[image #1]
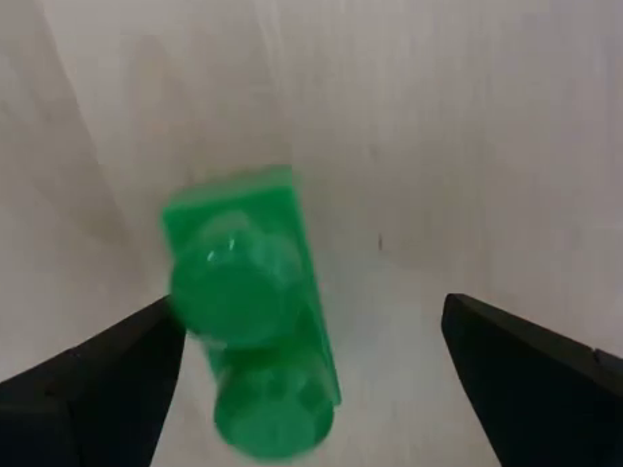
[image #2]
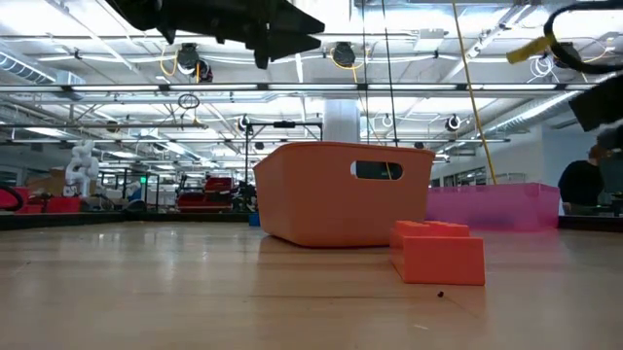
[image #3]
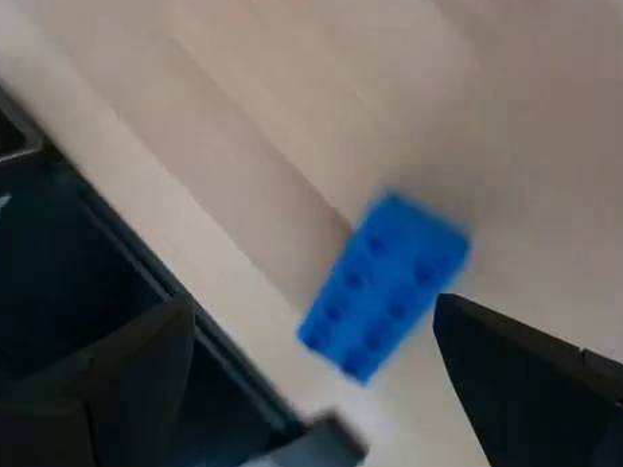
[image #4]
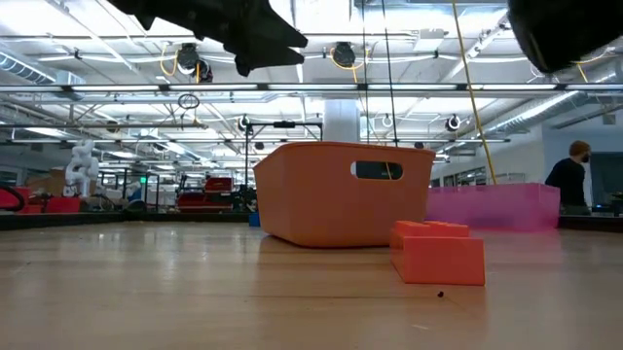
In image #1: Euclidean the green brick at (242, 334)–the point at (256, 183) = 3.4 cm
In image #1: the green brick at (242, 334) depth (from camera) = 8.5 cm
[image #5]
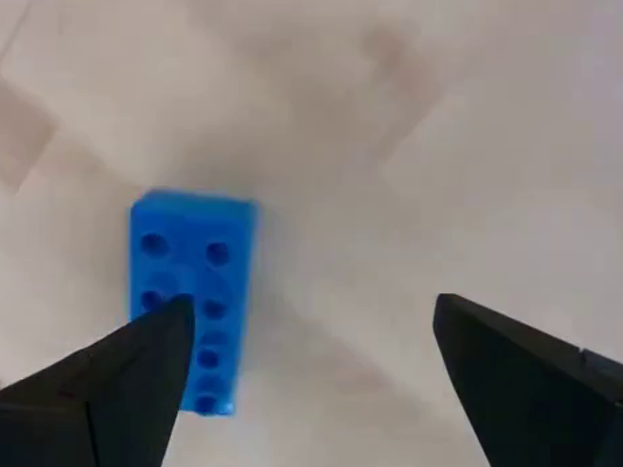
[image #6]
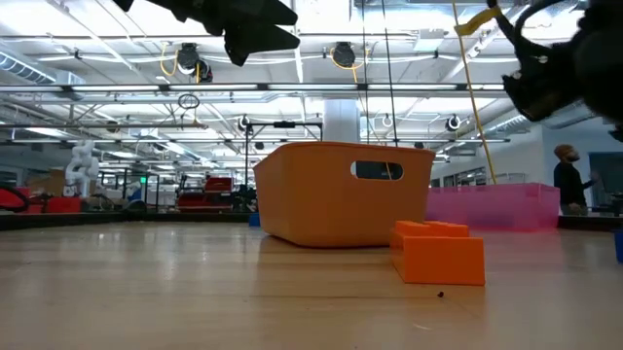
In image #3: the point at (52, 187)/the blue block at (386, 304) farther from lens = The point at (52, 187)
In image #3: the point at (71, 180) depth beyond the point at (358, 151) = 7.3 cm
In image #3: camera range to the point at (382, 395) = 19.3 cm
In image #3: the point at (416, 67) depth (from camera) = 13.7 cm
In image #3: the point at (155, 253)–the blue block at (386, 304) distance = 13.4 cm
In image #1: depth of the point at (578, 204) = 12.1 cm
